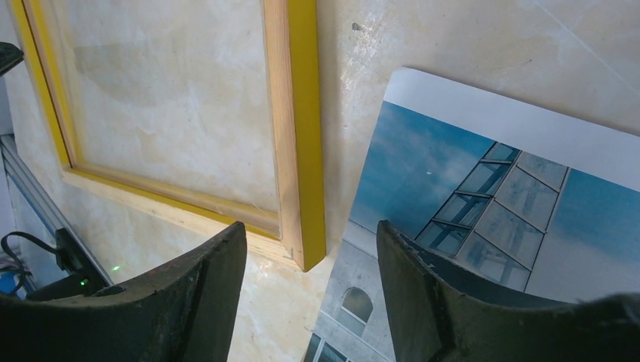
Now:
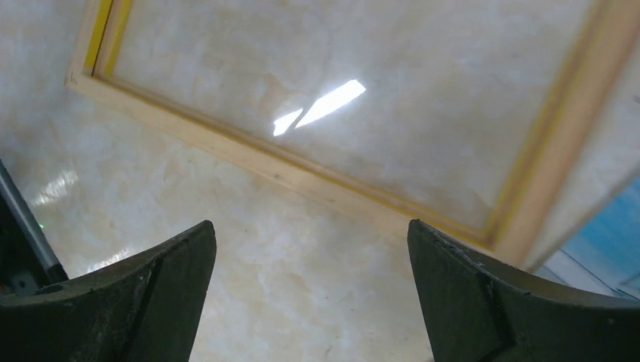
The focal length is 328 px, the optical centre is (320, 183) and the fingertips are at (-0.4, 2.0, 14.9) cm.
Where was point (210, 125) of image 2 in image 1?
[122, 181]
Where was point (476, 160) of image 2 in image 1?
[265, 149]
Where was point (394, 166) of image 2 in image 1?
[221, 174]
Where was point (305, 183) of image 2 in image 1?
[166, 212]
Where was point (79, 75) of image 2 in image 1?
[62, 171]
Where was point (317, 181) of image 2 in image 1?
[170, 208]
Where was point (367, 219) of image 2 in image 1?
[204, 232]
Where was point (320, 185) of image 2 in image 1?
[173, 211]
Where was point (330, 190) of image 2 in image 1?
[178, 213]
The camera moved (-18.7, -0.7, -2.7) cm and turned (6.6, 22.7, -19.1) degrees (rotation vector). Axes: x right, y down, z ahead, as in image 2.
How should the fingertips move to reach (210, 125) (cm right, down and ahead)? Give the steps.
Same point in image 1: (122, 181)
Lens distortion: small
Corrected for the turn = (122, 181) rotated by (-6.6, -22.7, 19.1) degrees = (-110, 105)
Parallax in x = -110 − 210 = -320 px
Pixels from centre = -110 − 320 = -430 px
Depth = (focal length × move right − pixels from centre × move ahead) / parallax = (328 × (-18.7) − (-430) × (-2.7)) / (-320) = (-6133.6 − 1161) / (-320) = -7294.6 / (-320) = 22.8 cm
Right of the camera = (x − centre x) × depth / focal length = (210 − 320) × 22.8 / 328 = -7.6 cm
Down from the camera = (y − centre y) × depth / focal length = (125 − 183) × 22.8 / 328 = -4.0 cm
From the fingertips = (right, down, depth) − fingertips = (-7.6, -4.0, 22.8) − (-0.4, 2.0, 14.9) = (-7.2, -6.0, 7.9) cm
Is that point where the fingertips would close? no
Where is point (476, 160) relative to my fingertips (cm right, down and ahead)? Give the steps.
Same point in image 1: (265, 149)
Lens distortion: small
Corrected for the turn = (265, 149) rotated by (-6.6, -22.7, 19.1) degrees = (128, 142)
Parallax in x = 128 − 476 = -348 px
Pixels from centre = 128 − 320 = -192 px
Depth = (focal length × move right − pixels from centre × move ahead) / parallax = (328 × (-18.7) − (-192) × (-2.7)) / (-348) = (-6133.6 − 518.4) / (-348) = -6652 / (-348) = 19.1 cm
Right of the camera = (x − centre x) × depth / focal length = (476 − 320) × 19.1 / 328 = 9.1 cm
Down from the camera = (y − centre y) × depth / focal length = (160 − 183) × 19.1 / 328 = -1.3 cm
From the fingertips = (right, down, depth) − fingertips = (9.1, -1.3, 19.1) − (-0.4, 2.0, 14.9) = (9.5, -3.3, 4.2) cm
Is that point where the fingertips would close? no
